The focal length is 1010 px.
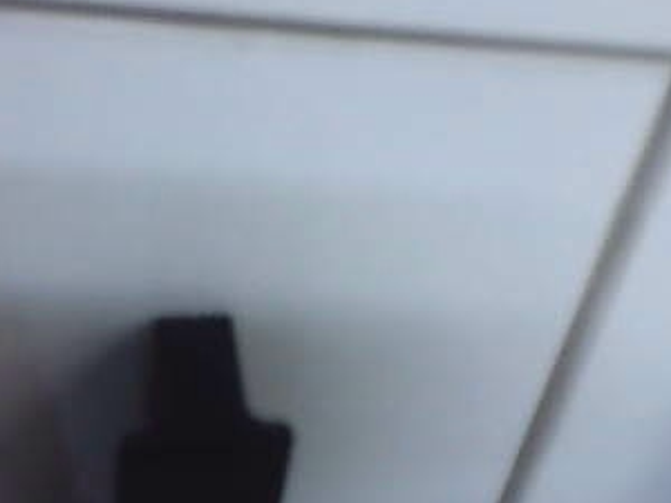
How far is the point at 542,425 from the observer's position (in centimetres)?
10.9

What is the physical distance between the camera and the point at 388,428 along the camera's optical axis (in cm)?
10.3

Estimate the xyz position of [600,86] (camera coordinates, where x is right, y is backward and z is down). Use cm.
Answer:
(2.1, -7.9, -1.3)

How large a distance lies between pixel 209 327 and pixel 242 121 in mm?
19

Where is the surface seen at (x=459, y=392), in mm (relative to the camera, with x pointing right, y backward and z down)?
(12, -101, 14)

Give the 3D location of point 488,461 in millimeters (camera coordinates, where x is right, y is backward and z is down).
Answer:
(17, -110, 23)

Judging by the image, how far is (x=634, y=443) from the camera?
4.42 inches

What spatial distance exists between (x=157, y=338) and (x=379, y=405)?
0.082 feet

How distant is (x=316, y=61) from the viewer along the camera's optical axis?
0.074m

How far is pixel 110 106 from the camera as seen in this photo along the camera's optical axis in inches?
2.89

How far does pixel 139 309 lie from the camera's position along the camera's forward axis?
0.086 metres

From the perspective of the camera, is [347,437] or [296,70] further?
[347,437]

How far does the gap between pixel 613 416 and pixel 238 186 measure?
0.173ft

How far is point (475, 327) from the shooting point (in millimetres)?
95

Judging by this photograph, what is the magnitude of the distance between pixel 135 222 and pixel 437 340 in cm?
3.1

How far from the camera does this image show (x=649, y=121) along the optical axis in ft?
0.271

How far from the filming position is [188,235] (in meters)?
0.082

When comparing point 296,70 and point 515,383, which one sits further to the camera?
point 515,383

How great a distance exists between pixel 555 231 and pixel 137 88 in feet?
0.125

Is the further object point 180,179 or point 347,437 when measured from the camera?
point 347,437
